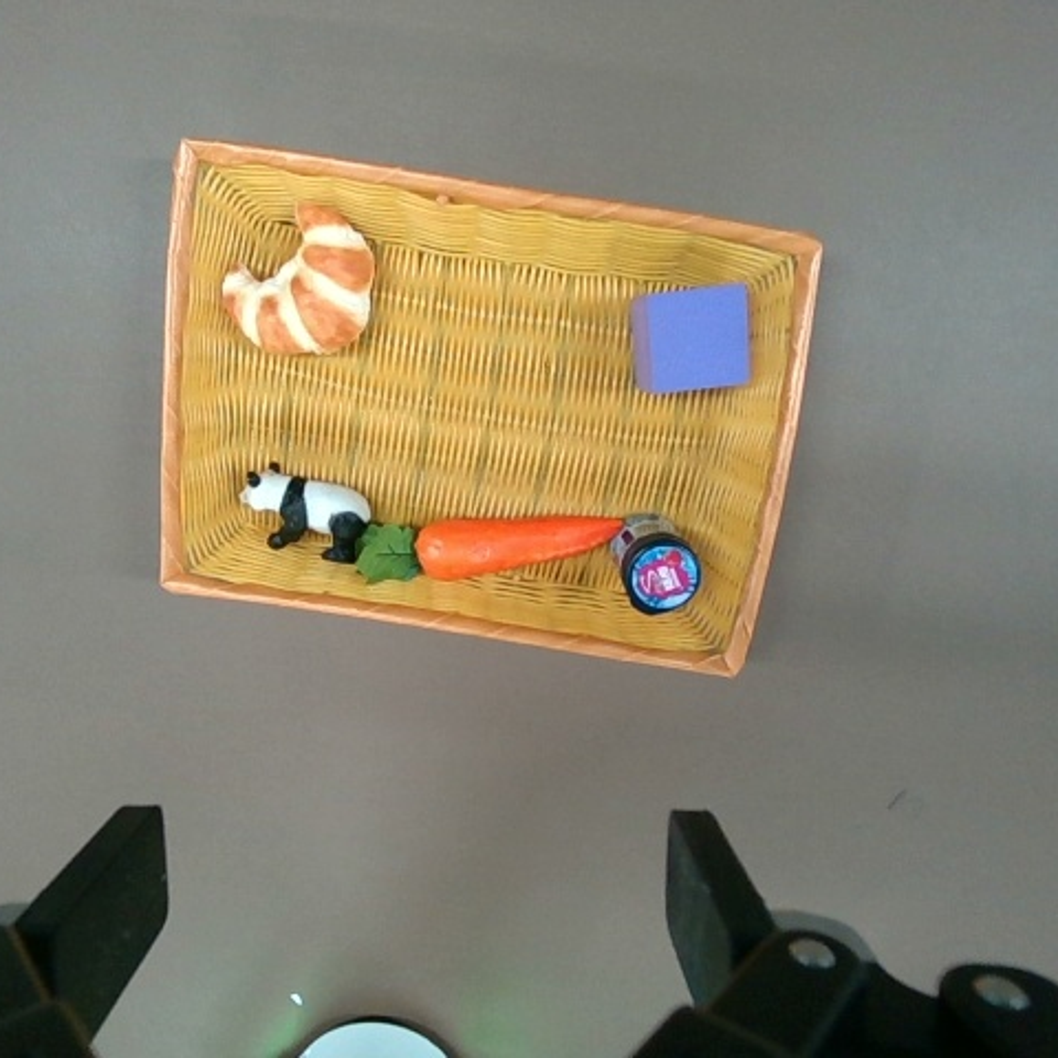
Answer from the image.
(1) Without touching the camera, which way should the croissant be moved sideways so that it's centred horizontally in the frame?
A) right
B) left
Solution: A) right
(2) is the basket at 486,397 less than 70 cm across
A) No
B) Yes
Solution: B) Yes
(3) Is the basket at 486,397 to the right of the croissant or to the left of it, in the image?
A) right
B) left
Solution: A) right
